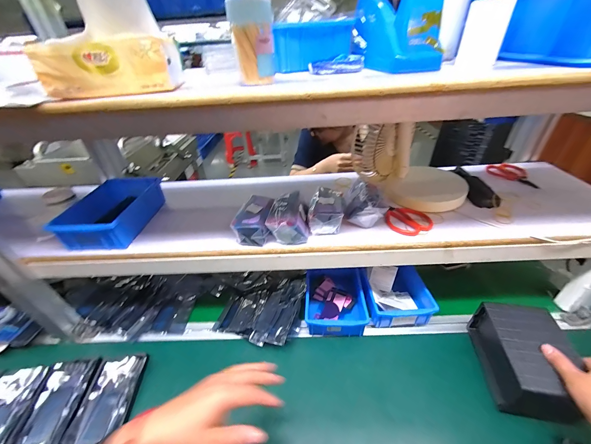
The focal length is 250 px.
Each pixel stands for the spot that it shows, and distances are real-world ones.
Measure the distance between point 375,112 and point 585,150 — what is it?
2328 mm

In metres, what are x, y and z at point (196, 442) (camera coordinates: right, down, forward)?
(-0.106, 0.234, 0.266)

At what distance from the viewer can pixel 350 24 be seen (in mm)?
385

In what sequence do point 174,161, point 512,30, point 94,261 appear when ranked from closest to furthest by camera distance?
point 512,30, point 94,261, point 174,161

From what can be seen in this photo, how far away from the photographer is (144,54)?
0.270 m

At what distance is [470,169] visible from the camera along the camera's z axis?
2.118 feet

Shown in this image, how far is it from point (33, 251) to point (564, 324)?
1.141 meters

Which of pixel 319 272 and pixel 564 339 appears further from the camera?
pixel 319 272

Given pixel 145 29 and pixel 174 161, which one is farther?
pixel 174 161

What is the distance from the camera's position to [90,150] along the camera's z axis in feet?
2.199

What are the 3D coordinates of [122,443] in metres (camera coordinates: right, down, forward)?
(-0.181, 0.231, 0.262)

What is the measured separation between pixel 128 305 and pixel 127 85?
53.7cm

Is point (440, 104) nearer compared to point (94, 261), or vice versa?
point (440, 104)

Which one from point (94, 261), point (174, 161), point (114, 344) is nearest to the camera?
point (94, 261)

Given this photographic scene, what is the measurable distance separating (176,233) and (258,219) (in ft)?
0.711

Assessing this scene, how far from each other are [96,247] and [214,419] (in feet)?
1.297

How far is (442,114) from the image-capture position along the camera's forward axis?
32.5cm

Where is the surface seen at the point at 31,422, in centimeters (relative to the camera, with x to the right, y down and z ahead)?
(-47.3, 35.8, 44.8)

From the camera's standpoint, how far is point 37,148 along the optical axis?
3.795 ft

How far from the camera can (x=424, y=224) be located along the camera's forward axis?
48.5cm

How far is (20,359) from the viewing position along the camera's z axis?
1.791 ft

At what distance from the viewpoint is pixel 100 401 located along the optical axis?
469 mm

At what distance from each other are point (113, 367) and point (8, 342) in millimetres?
280
